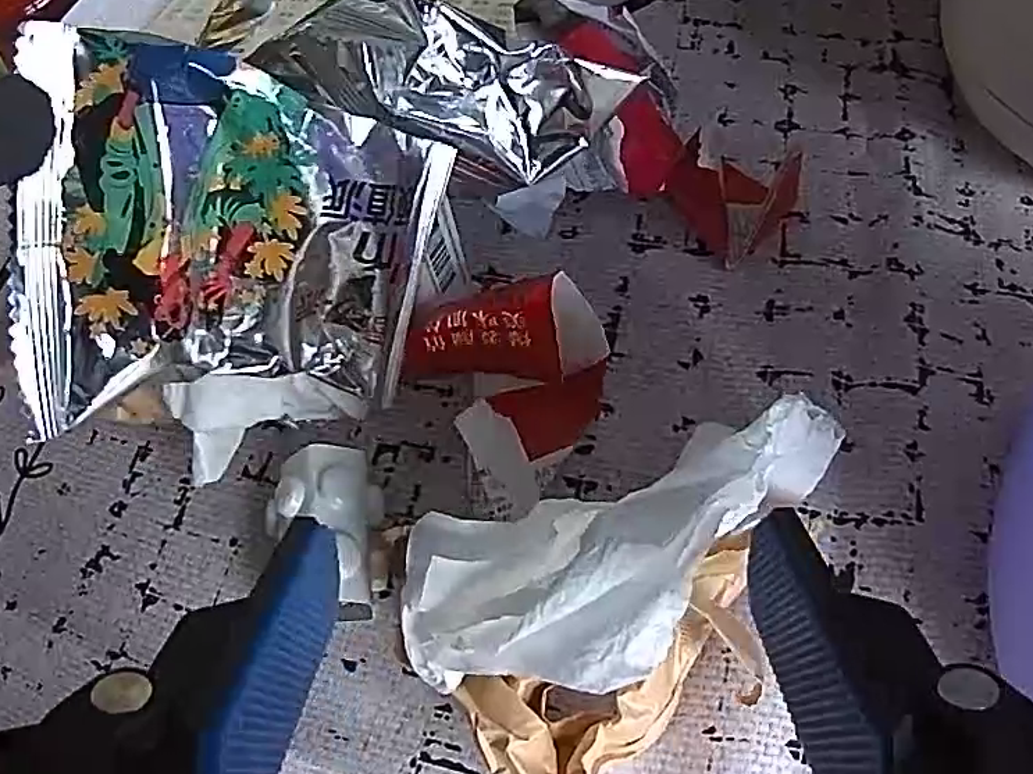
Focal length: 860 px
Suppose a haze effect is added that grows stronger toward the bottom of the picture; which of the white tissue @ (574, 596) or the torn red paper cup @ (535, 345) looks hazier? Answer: the white tissue
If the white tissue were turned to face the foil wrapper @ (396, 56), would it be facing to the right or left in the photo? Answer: left
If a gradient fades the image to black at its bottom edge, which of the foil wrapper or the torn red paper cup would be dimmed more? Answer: the torn red paper cup
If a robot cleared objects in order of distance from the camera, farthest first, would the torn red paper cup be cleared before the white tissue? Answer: yes
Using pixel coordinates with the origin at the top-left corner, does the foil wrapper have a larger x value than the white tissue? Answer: no
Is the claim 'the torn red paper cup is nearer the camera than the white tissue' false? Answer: yes
